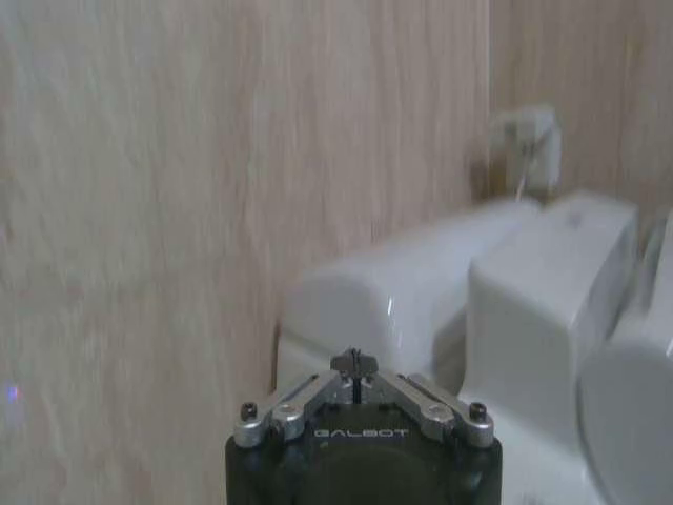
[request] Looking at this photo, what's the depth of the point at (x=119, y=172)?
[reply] 26.0 cm
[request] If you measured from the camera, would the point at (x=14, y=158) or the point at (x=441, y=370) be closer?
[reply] the point at (x=14, y=158)
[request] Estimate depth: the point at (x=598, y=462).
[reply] 19.9 cm
